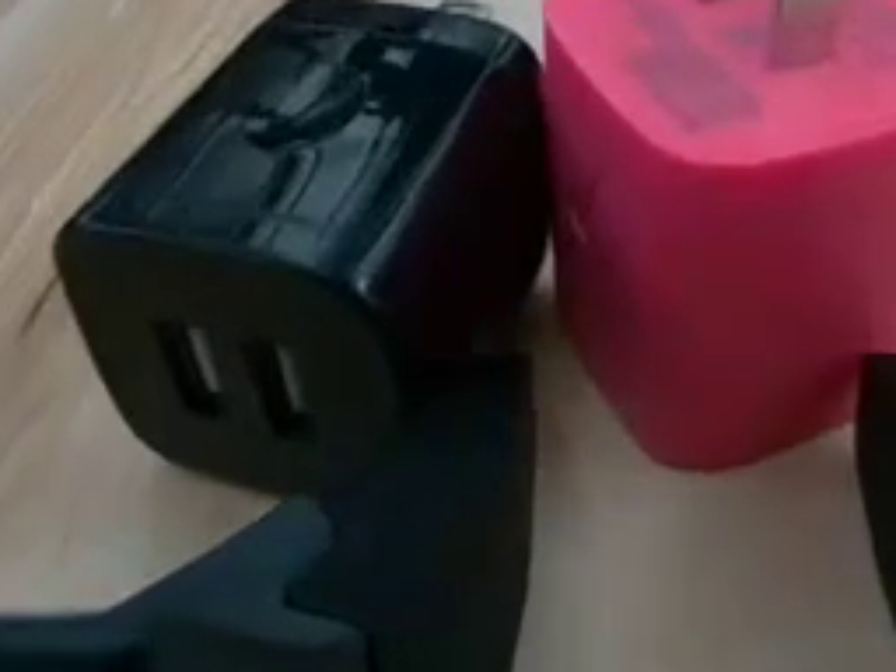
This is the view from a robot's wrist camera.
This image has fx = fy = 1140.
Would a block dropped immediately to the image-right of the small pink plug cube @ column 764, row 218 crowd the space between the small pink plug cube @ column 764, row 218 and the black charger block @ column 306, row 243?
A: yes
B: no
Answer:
B
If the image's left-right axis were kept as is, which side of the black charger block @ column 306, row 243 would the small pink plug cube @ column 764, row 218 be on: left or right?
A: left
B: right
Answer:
B
